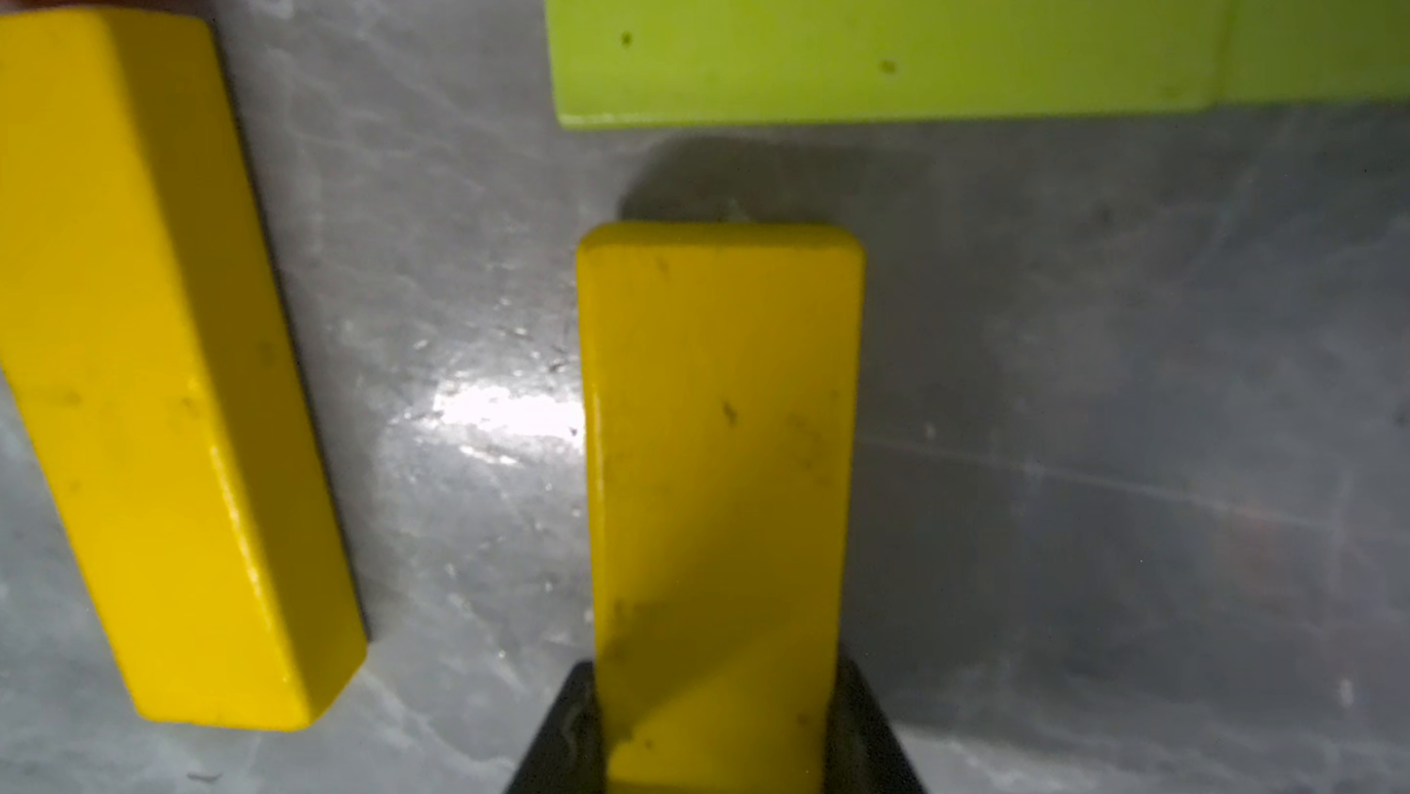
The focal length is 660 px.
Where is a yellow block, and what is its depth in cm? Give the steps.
Location: (62, 109)
Opposite edges: (33, 13), (303, 727)
Size in the image = √((303 - 33)² + (727 - 13)²) = 763 px
Real size ≈ 8.9 cm
Distance = focal length · real size / size in the image = 660 · 8.9 / 763 = 7.7 cm
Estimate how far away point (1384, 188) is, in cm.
7.0
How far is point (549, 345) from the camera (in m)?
0.088
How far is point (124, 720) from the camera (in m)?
0.122
